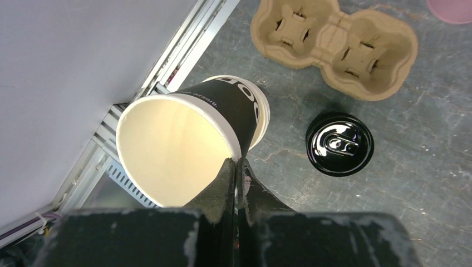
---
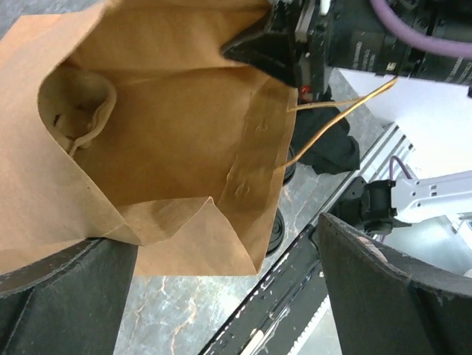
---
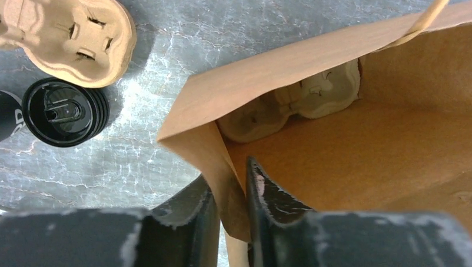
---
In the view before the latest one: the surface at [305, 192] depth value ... 25.1 inches
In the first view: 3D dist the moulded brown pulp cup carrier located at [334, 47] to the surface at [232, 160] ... 10.2 inches
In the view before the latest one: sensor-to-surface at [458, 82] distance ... 7.9 inches
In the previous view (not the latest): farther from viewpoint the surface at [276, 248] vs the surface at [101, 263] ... the surface at [276, 248]
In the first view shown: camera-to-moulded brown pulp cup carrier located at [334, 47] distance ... 12.5 inches
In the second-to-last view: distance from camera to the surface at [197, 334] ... 19.2 inches
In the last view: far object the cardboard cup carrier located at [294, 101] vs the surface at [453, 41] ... the cardboard cup carrier located at [294, 101]
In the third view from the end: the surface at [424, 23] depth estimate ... 14.3 inches
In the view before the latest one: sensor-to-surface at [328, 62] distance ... 8.8 inches
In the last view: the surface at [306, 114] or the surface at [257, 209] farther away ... the surface at [306, 114]
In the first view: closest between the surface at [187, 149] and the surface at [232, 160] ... the surface at [232, 160]
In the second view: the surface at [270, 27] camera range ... 8.7 inches
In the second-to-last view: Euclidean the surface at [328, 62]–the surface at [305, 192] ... 17.2 inches
